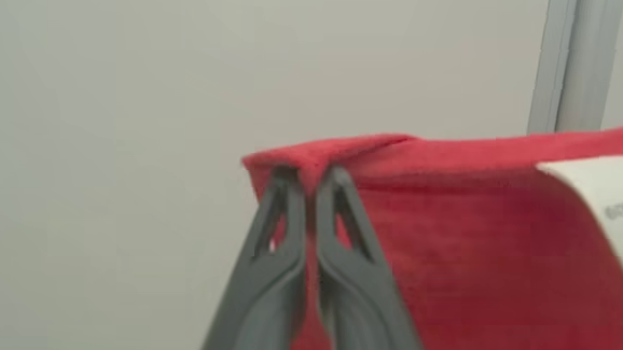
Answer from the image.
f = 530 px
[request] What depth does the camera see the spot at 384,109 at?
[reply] 43.6 cm
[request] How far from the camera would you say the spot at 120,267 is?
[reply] 42.4 cm
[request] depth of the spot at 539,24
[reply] 45.0 cm
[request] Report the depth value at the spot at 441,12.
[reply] 43.5 cm
